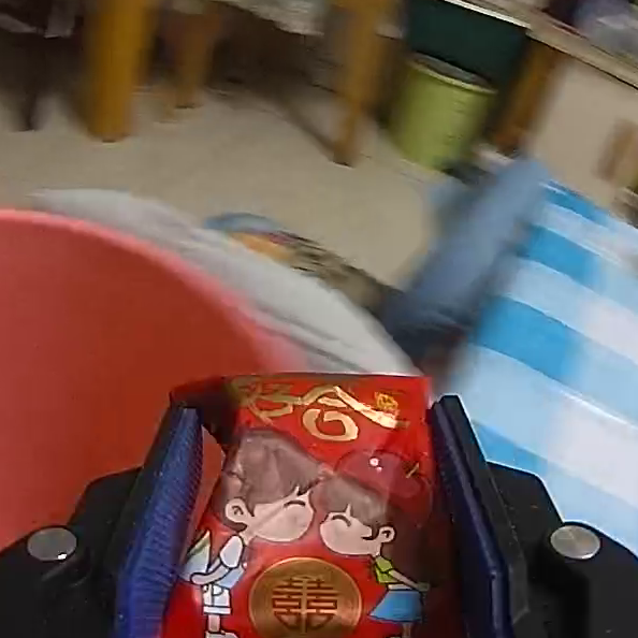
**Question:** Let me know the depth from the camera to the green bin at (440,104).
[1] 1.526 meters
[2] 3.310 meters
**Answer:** 1

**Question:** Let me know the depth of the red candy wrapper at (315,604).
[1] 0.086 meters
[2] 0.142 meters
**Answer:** 1

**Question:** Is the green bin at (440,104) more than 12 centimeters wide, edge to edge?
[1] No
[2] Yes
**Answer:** 2

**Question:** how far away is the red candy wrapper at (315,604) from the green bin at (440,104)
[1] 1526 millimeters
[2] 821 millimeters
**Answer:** 1

